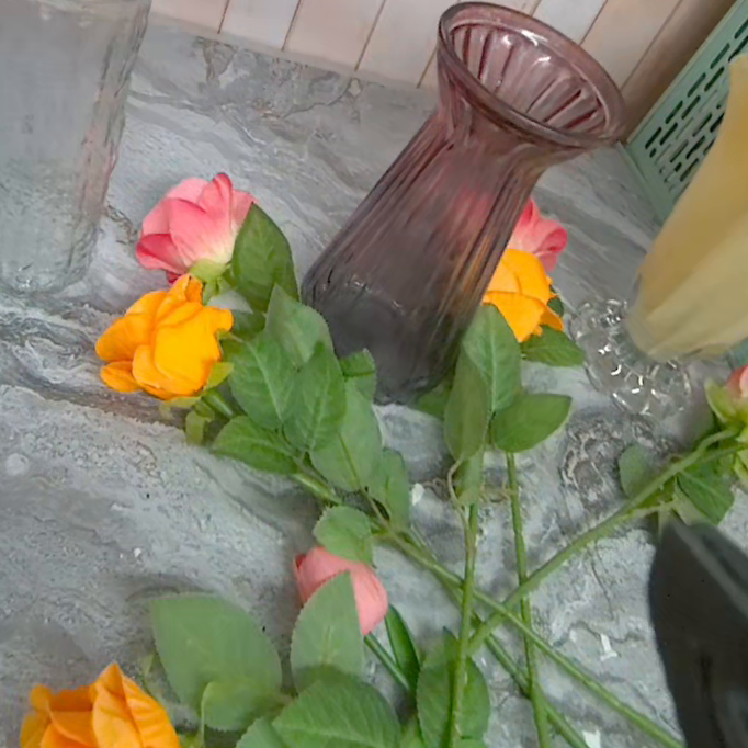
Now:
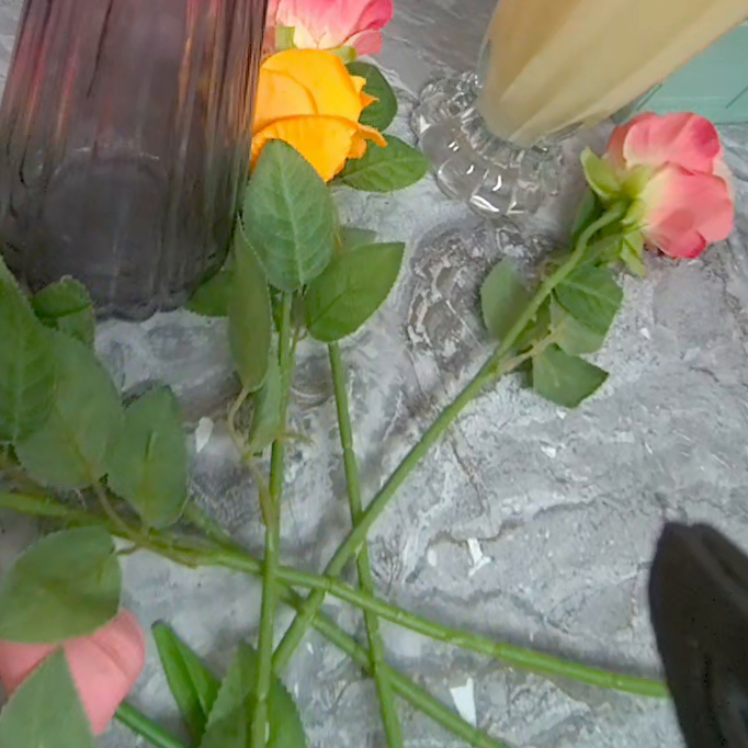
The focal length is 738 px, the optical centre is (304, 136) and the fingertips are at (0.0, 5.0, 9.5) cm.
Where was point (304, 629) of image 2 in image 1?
[481, 644]
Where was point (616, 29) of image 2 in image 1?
[732, 284]
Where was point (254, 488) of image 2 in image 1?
[454, 537]
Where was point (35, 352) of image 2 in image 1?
[334, 395]
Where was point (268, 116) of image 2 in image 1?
[488, 288]
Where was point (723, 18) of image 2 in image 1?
out of view
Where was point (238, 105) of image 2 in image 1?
[472, 278]
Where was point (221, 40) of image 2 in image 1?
[477, 233]
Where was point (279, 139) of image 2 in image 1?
[492, 304]
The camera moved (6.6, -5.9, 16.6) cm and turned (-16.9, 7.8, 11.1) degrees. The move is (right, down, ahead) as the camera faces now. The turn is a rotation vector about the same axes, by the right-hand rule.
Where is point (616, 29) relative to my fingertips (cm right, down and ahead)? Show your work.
Same point in image 1: (732, 284)
Lens distortion: small, but non-square pixels can throw off triangulation
Estimated depth: about 28.8 cm
Right of the camera: about 12.2 cm
Down from the camera: about -3.9 cm
From the fingertips = (right, down, depth) - fingertips = (12.2, -3.9, 28.8) - (0.0, 5.0, 9.5) = (12.2, -8.9, 19.3) cm
If I closed now, would that point be between the fingertips? no
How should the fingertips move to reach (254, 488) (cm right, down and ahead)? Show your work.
Same point in image 1: (454, 537)
Lens distortion: small
Corrected for the turn = (454, 537) rotated by (16.9, -7.8, -11.1) degrees = (388, 261)
Disparity in y = 261 - 488 = -227 px
Pixels from centre = 261 - 136 = 125 px
Depth = (focal length * move down - pixels from centre * move ahead) / disparity = (738 * (-5.9) - 125 * 16.6) / (-227) = (-4354.2 - 2075) / (-227) = -6429.2 / (-227) = 28.3 cm
Right of the camera: about -1.9 cm
Down from the camera: about 12.6 cm
From the fingertips = (right, down, depth) - fingertips = (-1.9, 12.6, 28.3) - (0.0, 5.0, 9.5) = (-1.9, 7.6, 18.8) cm
If I closed now, would that point be between the fingertips? no
